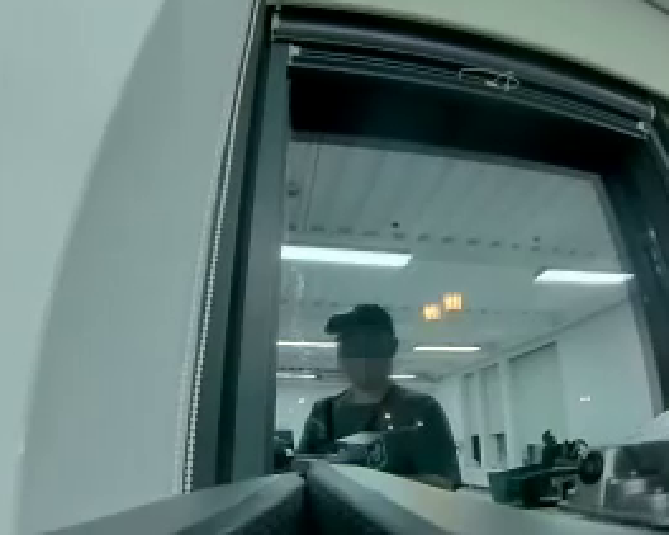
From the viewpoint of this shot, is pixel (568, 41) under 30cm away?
no
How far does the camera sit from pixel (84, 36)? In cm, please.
I'd say 14.4cm.
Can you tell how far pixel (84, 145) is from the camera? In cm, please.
11.9cm or so.
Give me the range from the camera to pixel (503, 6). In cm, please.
It's about 64.4cm away.
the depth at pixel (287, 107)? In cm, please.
Looks like 53.5cm.
